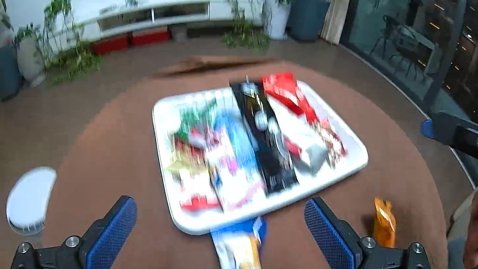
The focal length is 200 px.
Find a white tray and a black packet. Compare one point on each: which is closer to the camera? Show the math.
White tray: at (192, 222), depth ~ 20.1 cm
Black packet: at (273, 157), depth ~ 25.6 cm
Depths: 20.1 < 25.6
Closer to the camera: white tray
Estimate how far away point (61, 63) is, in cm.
143.0
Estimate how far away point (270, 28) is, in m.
1.95
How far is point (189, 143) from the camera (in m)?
0.28
